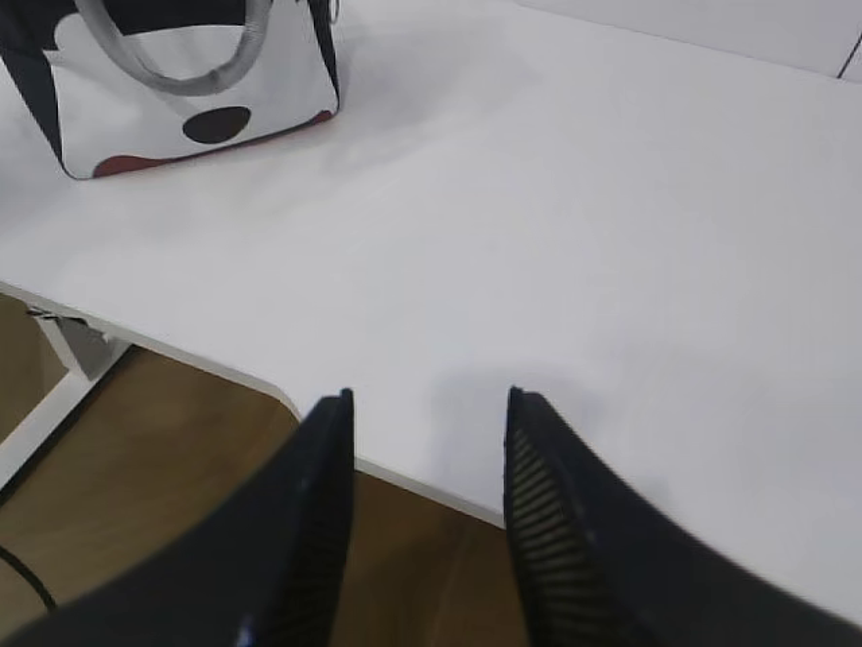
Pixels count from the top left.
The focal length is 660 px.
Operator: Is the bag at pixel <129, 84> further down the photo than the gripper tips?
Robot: No
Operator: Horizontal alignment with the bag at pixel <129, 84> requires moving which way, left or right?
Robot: Left
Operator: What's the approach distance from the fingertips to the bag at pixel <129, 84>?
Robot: 381 mm
